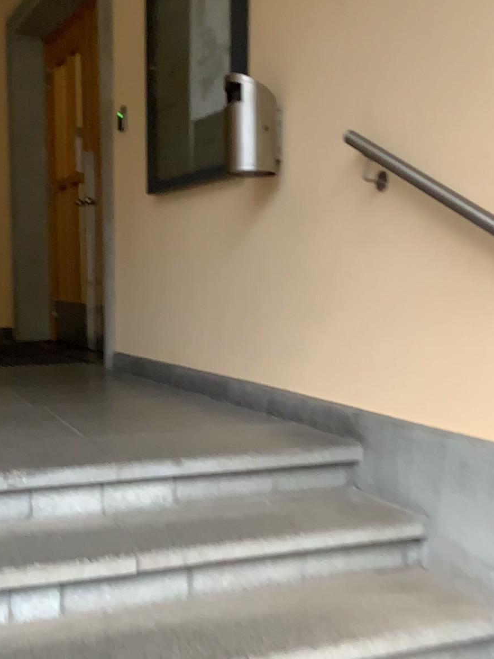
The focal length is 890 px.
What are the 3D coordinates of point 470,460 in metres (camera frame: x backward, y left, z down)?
(-2.18, -0.55, 0.32)

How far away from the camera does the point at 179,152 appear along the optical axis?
401cm

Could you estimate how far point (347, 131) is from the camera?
2.74 meters

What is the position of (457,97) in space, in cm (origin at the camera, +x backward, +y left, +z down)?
(-228, -53, -59)

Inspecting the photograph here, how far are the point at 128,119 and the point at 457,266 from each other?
2.90 meters

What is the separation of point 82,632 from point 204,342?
6.36 feet

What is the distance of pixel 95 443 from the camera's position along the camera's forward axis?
2.68m

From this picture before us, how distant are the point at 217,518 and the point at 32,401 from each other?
144 centimetres

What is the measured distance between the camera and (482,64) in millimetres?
2183

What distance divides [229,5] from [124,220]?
1.60 m

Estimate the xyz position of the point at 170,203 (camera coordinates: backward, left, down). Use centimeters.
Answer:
(-418, 35, -59)

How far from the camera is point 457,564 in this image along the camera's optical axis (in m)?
2.25

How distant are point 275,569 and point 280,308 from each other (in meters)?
1.17

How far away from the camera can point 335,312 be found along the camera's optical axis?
2822mm

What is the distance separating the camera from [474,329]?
7.31 feet

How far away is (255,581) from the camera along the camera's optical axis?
2163 millimetres

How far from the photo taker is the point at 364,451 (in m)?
2.59
